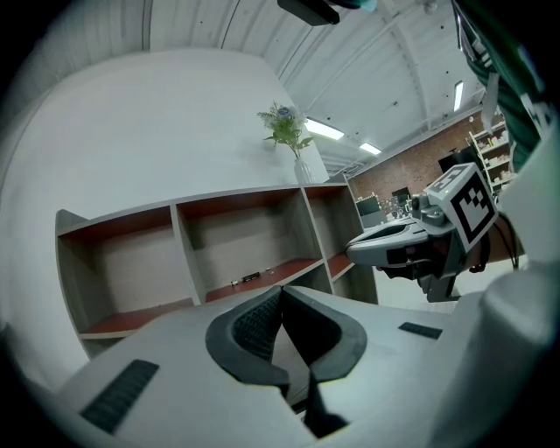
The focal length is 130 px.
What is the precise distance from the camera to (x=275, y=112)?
0.37 metres

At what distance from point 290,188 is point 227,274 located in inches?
13.06

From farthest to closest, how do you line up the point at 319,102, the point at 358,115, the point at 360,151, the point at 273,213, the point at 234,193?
the point at 360,151
the point at 358,115
the point at 319,102
the point at 273,213
the point at 234,193

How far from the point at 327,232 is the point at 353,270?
222 mm

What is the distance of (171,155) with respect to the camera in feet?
1.24

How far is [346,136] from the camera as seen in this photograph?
10.240ft

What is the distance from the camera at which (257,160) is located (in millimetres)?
542

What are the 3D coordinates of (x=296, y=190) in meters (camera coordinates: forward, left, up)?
(0.405, -0.050, 0.099)

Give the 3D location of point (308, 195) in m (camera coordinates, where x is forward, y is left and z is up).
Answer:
(0.536, -0.117, 0.109)

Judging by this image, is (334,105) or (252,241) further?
(334,105)

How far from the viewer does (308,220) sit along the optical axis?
387 mm

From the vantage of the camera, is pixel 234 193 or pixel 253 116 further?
pixel 253 116

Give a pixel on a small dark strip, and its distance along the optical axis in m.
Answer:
[246, 278], 0.368 m

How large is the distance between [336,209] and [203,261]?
0.59 m

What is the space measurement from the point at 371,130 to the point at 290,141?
436.0 centimetres

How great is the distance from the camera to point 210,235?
0.39 metres

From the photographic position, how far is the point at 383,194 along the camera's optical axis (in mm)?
4520

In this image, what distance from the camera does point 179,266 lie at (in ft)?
1.02
